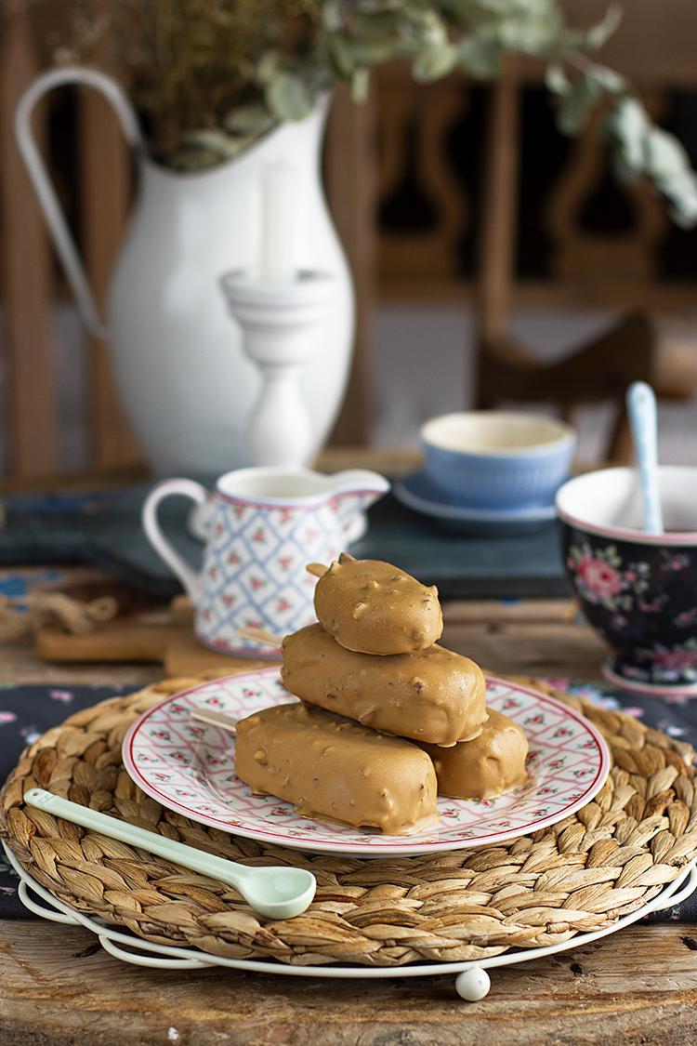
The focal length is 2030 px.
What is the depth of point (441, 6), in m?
1.329
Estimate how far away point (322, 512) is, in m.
1.102
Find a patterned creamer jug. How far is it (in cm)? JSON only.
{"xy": [263, 547], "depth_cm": 109.3}
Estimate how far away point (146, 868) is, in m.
0.864
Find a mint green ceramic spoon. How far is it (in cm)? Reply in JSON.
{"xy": [245, 880], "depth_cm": 84.7}
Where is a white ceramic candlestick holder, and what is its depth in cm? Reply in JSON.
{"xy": [280, 357], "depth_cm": 124.2}
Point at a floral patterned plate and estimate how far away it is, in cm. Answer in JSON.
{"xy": [232, 805], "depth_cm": 90.4}
